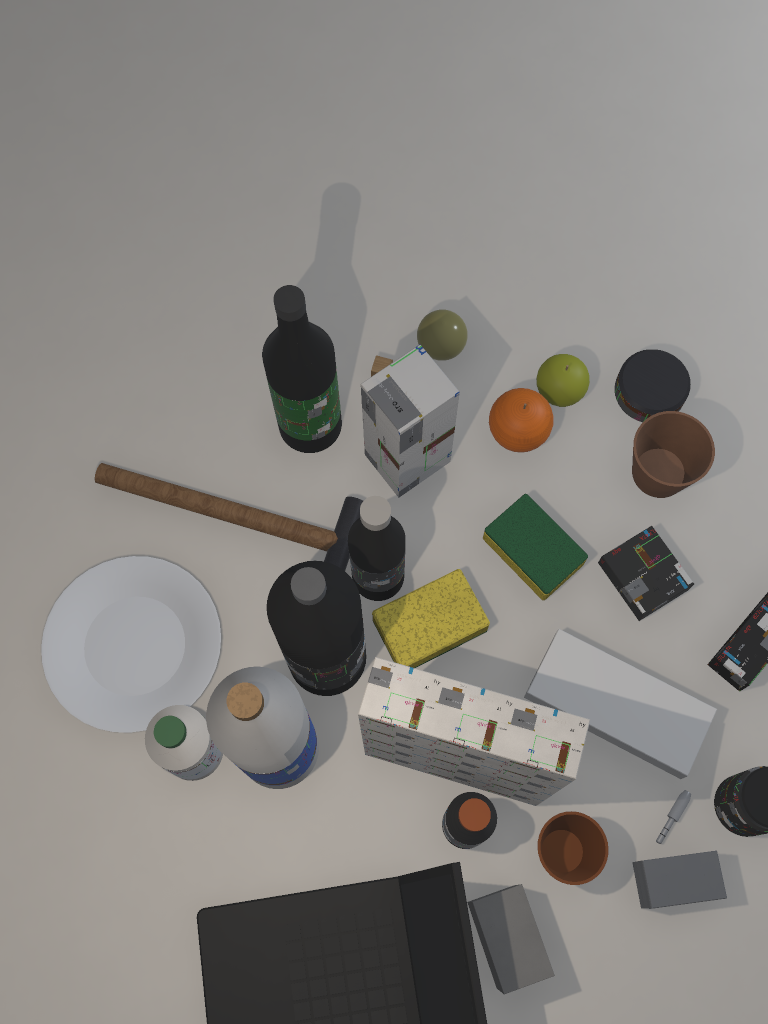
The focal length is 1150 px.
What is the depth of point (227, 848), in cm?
122.2
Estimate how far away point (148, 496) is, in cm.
133.2
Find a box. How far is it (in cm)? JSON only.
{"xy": [622, 704], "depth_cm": 123.6}
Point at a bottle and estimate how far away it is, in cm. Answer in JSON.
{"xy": [469, 820], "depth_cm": 108.8}
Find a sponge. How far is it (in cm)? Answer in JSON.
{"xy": [534, 546], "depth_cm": 129.2}
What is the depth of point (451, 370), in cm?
140.1
